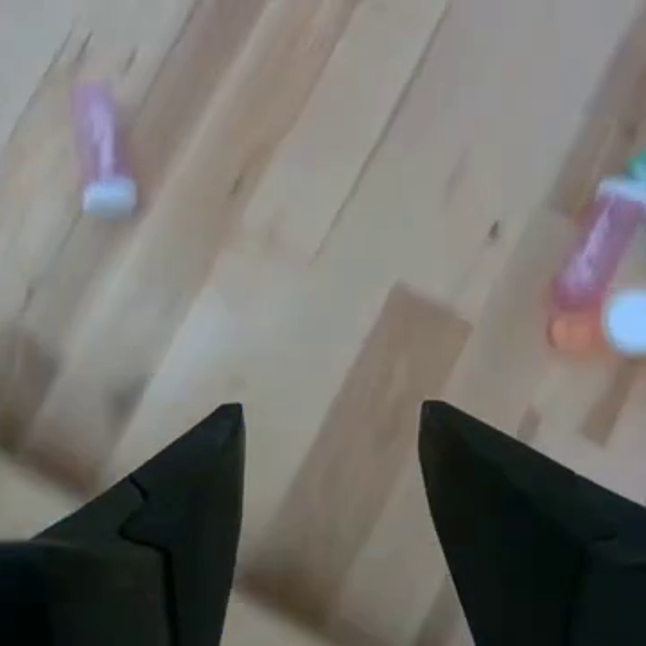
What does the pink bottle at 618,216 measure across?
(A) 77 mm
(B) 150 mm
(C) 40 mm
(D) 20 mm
(D) 20 mm
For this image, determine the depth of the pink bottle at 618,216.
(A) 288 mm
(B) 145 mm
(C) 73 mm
(A) 288 mm
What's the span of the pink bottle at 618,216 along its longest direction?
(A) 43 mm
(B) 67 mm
(B) 67 mm
